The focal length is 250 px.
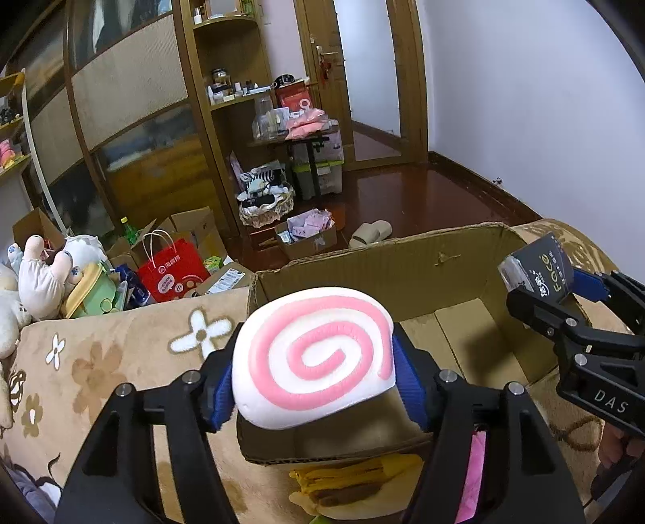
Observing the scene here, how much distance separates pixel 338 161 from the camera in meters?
1.35

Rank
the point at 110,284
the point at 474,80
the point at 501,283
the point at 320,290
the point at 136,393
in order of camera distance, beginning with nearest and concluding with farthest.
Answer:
the point at 136,393, the point at 320,290, the point at 501,283, the point at 110,284, the point at 474,80

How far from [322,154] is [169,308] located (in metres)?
1.20

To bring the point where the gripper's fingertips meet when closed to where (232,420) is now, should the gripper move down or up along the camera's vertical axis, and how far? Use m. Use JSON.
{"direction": "down", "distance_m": 0.118}

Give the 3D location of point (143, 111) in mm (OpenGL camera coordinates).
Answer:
(-795, 692, -756)

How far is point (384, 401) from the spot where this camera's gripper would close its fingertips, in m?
0.13

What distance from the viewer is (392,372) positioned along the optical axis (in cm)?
9.5

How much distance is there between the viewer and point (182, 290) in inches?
31.48

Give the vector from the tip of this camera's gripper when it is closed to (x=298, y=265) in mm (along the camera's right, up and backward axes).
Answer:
(-15, 33, -65)

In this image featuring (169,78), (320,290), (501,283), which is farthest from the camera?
(169,78)

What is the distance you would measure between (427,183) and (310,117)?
107.4 cm

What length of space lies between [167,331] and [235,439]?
188 mm

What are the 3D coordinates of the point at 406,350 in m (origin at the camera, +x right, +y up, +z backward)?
(0.035, -0.035, -0.091)

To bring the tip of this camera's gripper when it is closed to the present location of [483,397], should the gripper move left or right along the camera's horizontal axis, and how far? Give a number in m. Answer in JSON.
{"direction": "right", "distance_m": 0.056}

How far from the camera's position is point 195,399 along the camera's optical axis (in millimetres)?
65

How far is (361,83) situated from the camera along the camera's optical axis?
1.43 metres

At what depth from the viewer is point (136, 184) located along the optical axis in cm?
102.3

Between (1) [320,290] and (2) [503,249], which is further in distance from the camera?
(2) [503,249]

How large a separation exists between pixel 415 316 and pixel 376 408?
111 millimetres

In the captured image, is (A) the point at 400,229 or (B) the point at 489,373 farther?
(A) the point at 400,229

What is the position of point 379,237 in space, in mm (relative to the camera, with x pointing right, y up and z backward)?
(261, 112, -1042)

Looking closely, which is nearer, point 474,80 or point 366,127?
point 474,80

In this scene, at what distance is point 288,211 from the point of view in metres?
1.16

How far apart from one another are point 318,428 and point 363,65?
1.96 meters

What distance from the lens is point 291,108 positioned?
128.5 cm

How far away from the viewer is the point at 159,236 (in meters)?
0.77

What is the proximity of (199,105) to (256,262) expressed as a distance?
2.519ft
